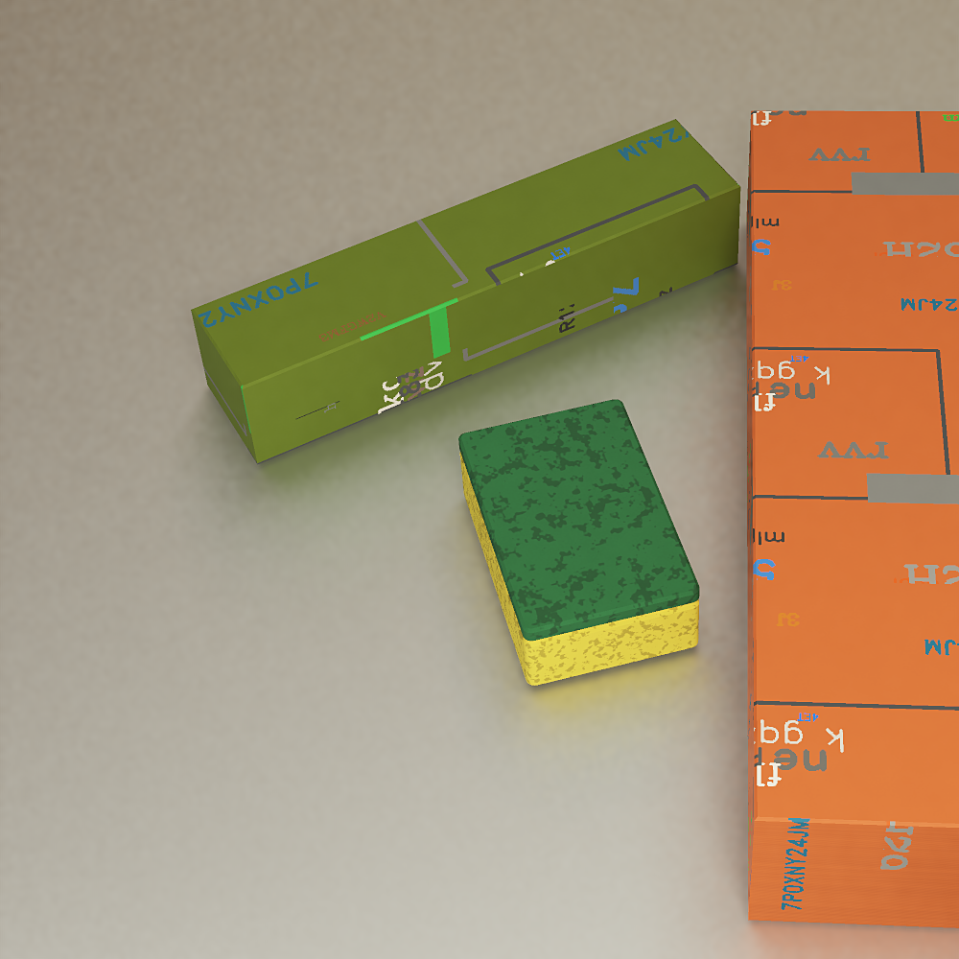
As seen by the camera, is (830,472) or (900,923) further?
(830,472)

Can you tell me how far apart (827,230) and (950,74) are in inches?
6.86

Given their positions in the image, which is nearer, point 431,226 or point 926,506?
point 926,506

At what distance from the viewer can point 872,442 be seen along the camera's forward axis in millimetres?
677

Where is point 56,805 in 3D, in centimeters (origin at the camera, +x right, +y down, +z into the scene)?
(-13.1, 10.1, 67.0)

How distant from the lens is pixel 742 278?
80.8 centimetres

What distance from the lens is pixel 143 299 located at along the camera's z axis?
0.820m

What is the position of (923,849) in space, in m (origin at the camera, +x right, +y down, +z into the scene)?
(0.121, 0.101, 0.593)

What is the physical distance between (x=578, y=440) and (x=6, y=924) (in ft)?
0.780

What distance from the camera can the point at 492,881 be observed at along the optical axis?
643mm

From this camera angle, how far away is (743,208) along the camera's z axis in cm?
83.3

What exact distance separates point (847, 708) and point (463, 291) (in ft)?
0.731

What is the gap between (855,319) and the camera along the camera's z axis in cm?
71.3

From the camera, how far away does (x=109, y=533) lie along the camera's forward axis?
0.743 metres

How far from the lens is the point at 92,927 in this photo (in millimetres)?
640

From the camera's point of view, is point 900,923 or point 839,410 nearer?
point 900,923

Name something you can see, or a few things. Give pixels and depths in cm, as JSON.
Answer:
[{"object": "box", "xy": [466, 289], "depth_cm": 75.5}]

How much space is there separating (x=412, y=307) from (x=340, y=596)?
106mm
